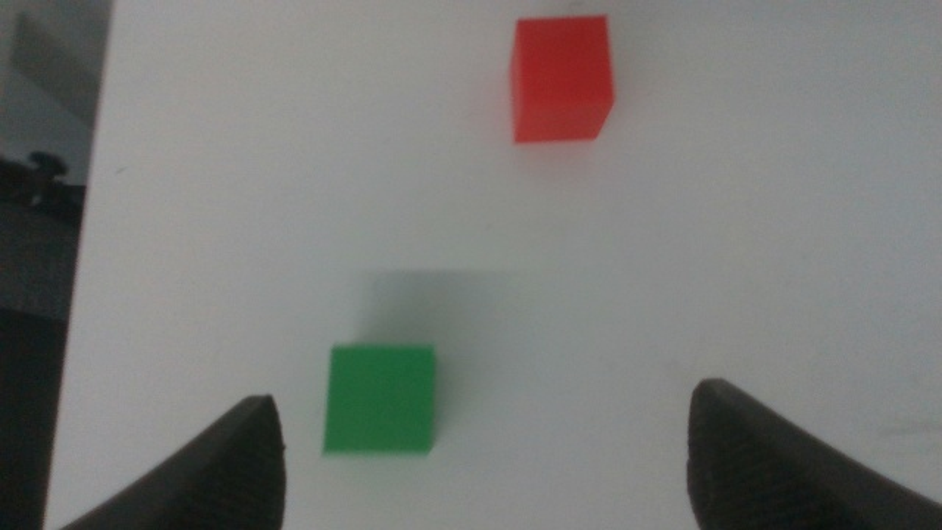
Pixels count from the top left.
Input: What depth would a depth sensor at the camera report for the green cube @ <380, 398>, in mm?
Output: 312
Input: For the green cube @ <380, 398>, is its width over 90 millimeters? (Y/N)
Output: N
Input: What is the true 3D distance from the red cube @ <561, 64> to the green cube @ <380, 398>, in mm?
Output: 194
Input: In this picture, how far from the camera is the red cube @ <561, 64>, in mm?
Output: 351
